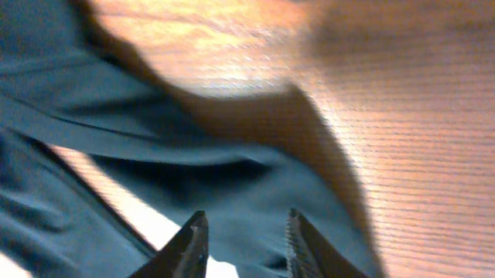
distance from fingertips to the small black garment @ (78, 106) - 17 cm
